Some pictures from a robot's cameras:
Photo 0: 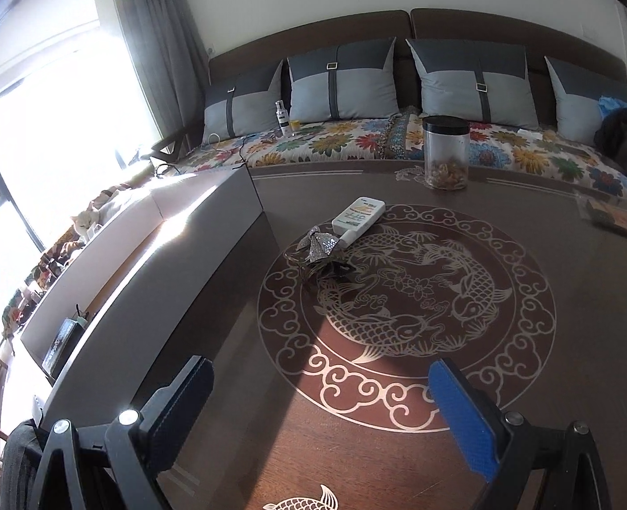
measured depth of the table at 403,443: 17 centimeters
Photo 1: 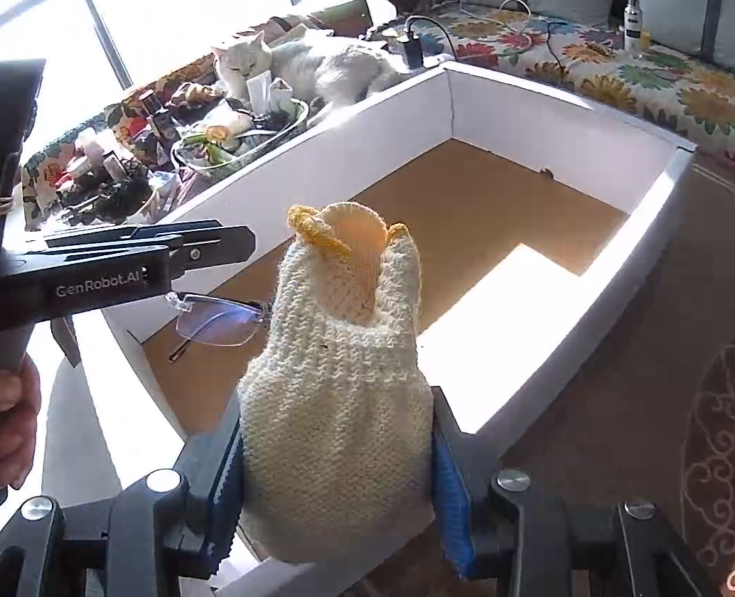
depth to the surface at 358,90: 79 centimeters
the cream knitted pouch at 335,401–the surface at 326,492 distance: 2 centimeters
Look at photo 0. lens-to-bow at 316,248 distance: 30 centimeters
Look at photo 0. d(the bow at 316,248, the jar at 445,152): 29 centimeters
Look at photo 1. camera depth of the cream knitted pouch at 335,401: 10 centimeters
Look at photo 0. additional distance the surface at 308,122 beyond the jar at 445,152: 84 centimeters
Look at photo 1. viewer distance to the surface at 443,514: 9 centimeters
